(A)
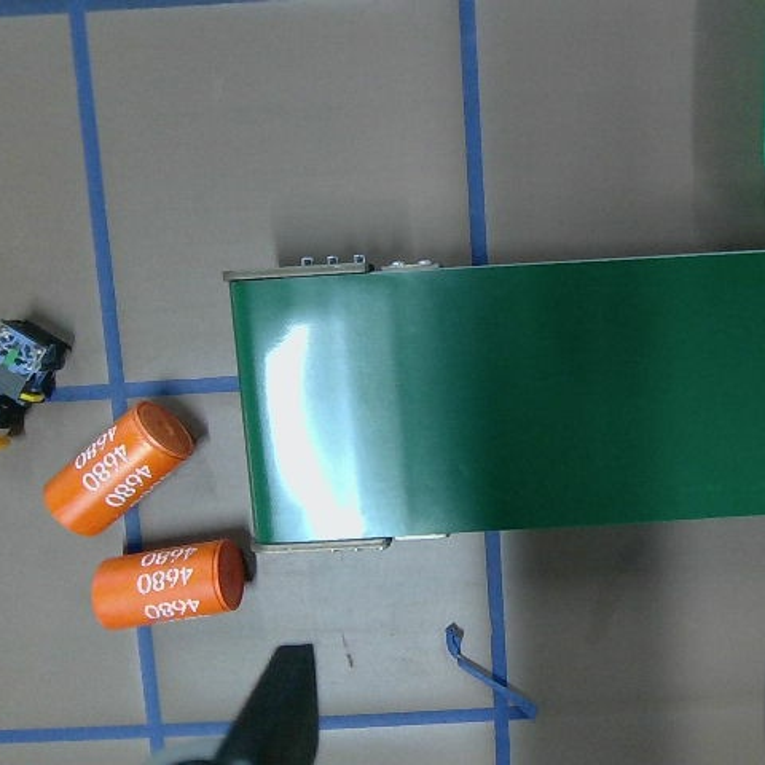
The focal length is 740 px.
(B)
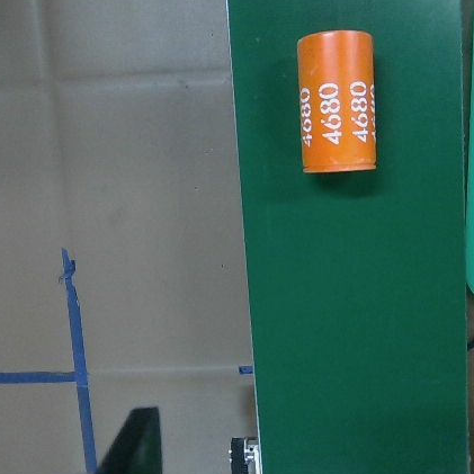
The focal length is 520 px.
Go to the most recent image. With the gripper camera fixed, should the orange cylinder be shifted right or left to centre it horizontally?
left
